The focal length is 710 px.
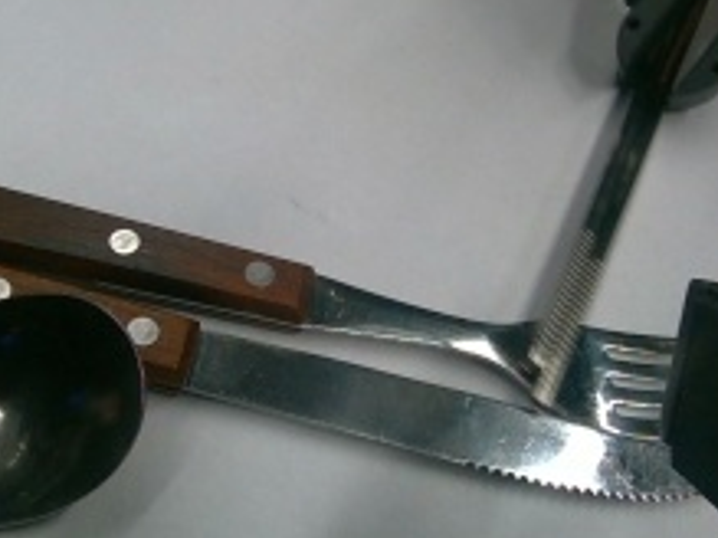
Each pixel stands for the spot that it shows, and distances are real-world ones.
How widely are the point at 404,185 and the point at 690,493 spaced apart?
3.36 inches

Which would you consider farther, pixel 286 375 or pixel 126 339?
pixel 286 375

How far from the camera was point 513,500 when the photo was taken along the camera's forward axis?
5.35 inches

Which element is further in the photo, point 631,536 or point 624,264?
point 624,264

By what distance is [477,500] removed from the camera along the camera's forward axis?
134 millimetres

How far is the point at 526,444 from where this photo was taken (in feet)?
0.454

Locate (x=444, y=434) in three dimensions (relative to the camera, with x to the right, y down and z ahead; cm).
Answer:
(1.5, 3.0, 13.5)

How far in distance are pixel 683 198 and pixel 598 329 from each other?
5.9cm

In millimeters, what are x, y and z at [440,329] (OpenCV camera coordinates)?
(16, 12, 148)

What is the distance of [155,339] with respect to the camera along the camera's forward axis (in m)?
0.122

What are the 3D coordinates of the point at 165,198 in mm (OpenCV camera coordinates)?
(-43, -16, 152)

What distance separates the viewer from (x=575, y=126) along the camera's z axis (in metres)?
0.203

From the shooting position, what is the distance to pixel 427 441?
13.3 cm

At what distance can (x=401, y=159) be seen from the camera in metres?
0.178

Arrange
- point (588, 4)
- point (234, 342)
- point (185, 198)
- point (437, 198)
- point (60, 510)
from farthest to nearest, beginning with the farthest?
point (588, 4), point (437, 198), point (185, 198), point (234, 342), point (60, 510)

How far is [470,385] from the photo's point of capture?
5.77 inches

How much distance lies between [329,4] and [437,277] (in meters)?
0.095

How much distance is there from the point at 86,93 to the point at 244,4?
57 mm

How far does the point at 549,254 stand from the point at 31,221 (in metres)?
0.115

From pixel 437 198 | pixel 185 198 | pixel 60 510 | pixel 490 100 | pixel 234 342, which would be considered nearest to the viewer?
pixel 60 510

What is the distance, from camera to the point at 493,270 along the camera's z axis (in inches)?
6.52
